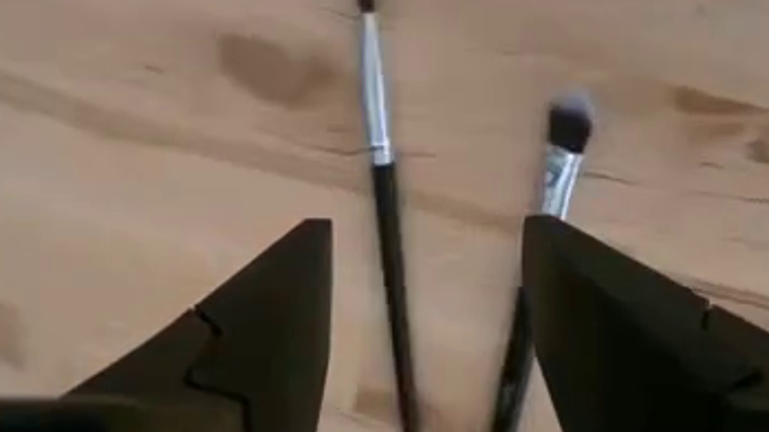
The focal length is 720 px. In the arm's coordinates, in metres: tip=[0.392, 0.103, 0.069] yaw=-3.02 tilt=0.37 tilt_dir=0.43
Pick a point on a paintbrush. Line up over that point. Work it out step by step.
Paintbrush: pixel (569, 111)
Going straight down, the gripper lands at: (524, 65)
Error right in the picture: about 0.012 m
Error up in the picture: about -0.011 m
Picture right, in the arm's axes = (cos(yaw), sin(yaw)) = (cos(-3.02), sin(-3.02)) = (-0.993, -0.121)
Picture up, in the arm's axes = (-sin(yaw), cos(yaw)) = (0.121, -0.993)
Move = error right * picture right + error up * picture up = 0.012 * (-0.993, -0.121) + (-0.011) * (0.121, -0.993) = (-0.013, 0.009) m
New position = tip + move = (0.392, 0.103) + (-0.013, 0.009) = (0.379, 0.112) m
Distance to move = sqrt((-0.013)^2 + 0.009^2) = 0.016 m
Lined up before the move (within 0.02 m)? 0.016 < 0.02, so yes
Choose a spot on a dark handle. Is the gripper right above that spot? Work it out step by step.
Dark handle: pixel (516, 371)
Going straight down, the gripper lands at: (524, 65)
Error right in the picture: about 0.008 m
Error up in the picture: about -0.094 m
Picture right, in the arm's axes = (cos(yaw), sin(yaw)) = (cos(-3.02), sin(-3.02)) = (-0.993, -0.121)
Picture up, in the arm's axes = (-sin(yaw), cos(yaw)) = (0.121, -0.993)
Move = error right * picture right + error up * picture up = 0.008 * (-0.993, -0.121) + (-0.094) * (0.121, -0.993) = (-0.019, 0.092) m
New position = tip + move = (0.392, 0.103) + (-0.019, 0.092) = (0.373, 0.195) m
Distance to move = sqrt((-0.019)^2 + 0.092^2) = 0.094 m
Lined up (within 0.02 m)? 0.094 >= 0.02, so no
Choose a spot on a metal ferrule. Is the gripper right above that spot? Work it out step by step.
Metal ferrule: pixel (373, 87)
Going straight down, the gripper lands at: (524, 65)
Error right in the picture: about -0.038 m
Error up in the picture: about -0.011 m
Picture right, in the arm's axes = (cos(yaw), sin(yaw)) = (cos(-3.02), sin(-3.02)) = (-0.993, -0.121)
Picture up, in the arm's axes = (-sin(yaw), cos(yaw)) = (0.121, -0.993)
Move = error right * picture right + error up * picture up = -0.038 * (-0.993, -0.121) + (-0.011) * (0.121, -0.993) = (0.036, 0.016) m
New position = tip + move = (0.392, 0.103) + (0.036, 0.016) = (0.428, 0.119) m
Distance to move = sqrt(0.036^2 + 0.016^2) = 0.039 m
Lined up (within 0.02 m)? 0.039 >= 0.02, so no
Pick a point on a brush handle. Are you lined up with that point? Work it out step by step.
Brush handle: pixel (384, 173)
Going straight down, the gripper lands at: (524, 65)
Error right in the picture: about -0.033 m
Error up in the picture: about -0.034 m
Picture right, in the arm's axes = (cos(yaw), sin(yaw)) = (cos(-3.02), sin(-3.02)) = (-0.993, -0.121)
Picture up, in the arm's axes = (-sin(yaw), cos(yaw)) = (0.121, -0.993)
Move = error right * picture right + error up * picture up = -0.033 * (-0.993, -0.121) + (-0.034) * (0.121, -0.993) = (0.029, 0.038) m
New position = tip + move = (0.392, 0.103) + (0.029, 0.038) = (0.421, 0.141) m
Distance to move = sqrt(0.029^2 + 0.038^2) = 0.048 m
Lined up (within 0.02 m)? 0.048 >= 0.02, so no
